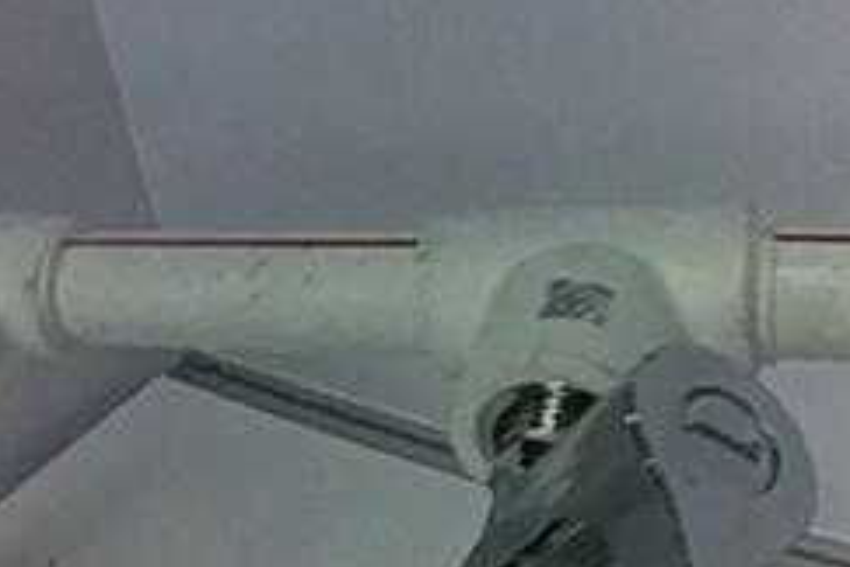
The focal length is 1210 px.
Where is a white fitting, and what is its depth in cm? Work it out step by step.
Position in the image: (578, 313)
Edges: (455, 400), (652, 266)
Apparent size = sqrt((652 - 455)**2 + (400 - 266)**2) = 238 px
Actual size ~ 4.2 cm
Depth = focal length * actual size / apparent size = 1210 * 4.2 / 238 = 21.4 cm
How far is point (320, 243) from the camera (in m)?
0.23
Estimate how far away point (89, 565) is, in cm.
73.5
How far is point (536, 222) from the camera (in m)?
0.23
